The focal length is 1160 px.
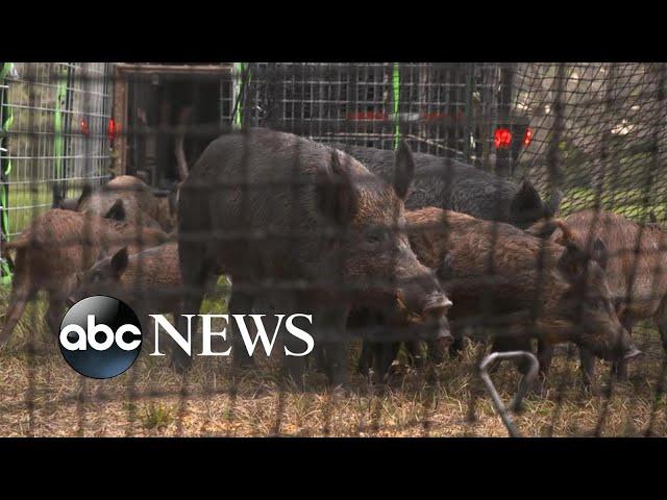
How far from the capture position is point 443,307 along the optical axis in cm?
510

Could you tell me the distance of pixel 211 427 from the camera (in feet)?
17.3

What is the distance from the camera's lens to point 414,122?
15.1ft

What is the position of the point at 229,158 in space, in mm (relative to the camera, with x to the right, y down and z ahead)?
(-545, -479, 6078)

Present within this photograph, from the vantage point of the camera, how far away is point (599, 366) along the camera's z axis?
21.6 ft

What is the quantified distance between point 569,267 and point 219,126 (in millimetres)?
2001

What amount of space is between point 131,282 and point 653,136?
291 cm

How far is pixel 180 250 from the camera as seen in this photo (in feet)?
21.0

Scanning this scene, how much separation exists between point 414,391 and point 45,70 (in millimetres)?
4299

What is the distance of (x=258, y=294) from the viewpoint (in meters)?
5.96

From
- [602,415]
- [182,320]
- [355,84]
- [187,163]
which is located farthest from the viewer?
[355,84]

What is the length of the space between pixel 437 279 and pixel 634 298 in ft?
4.57

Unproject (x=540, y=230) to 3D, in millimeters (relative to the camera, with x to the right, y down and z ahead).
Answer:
(1088, -101, 6086)

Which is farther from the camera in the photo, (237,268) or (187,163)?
(187,163)

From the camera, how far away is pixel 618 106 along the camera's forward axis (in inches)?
270

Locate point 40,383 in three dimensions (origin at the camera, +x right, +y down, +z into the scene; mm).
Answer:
(-1488, 679, 5871)

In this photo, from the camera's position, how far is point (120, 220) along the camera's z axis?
7059 mm

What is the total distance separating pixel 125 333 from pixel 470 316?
186 cm

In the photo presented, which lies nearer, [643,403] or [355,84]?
[643,403]

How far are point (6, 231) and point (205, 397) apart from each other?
3.74 metres

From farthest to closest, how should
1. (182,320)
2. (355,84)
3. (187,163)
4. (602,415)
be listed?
1. (355,84)
2. (187,163)
3. (182,320)
4. (602,415)

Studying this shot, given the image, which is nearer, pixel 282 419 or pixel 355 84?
pixel 282 419

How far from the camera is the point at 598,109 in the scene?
6891 mm
